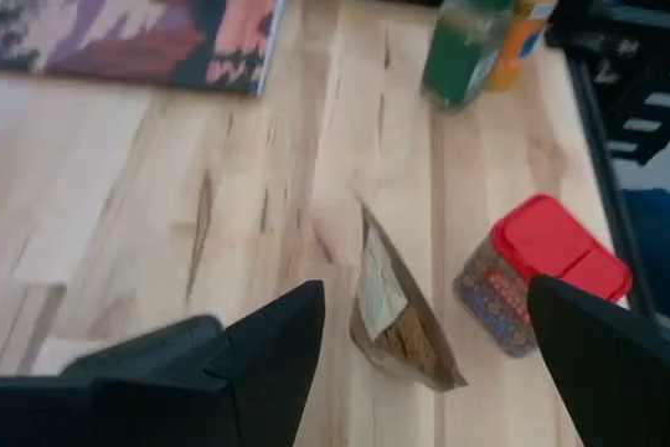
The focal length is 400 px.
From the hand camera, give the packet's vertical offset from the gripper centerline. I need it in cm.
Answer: down 4.2 cm
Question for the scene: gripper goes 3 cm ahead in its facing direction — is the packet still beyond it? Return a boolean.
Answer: true
